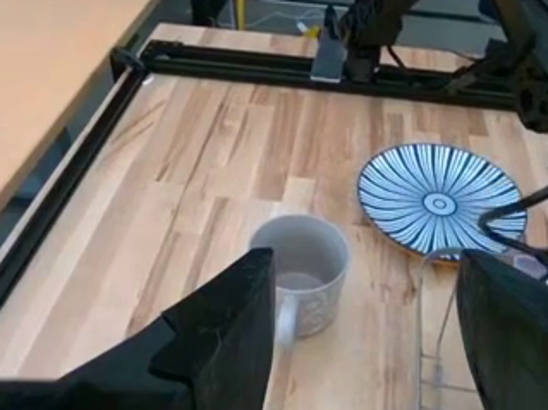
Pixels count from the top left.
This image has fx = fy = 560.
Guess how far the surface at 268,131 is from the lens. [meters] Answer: Around 0.86 m.
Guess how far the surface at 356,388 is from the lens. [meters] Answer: Around 0.56 m.
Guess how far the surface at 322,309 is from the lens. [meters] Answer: Around 0.56 m.
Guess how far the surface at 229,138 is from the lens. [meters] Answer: Around 0.85 m.
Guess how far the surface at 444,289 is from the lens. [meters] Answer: Around 0.65 m.
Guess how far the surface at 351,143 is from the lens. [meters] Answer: Around 0.84 m.
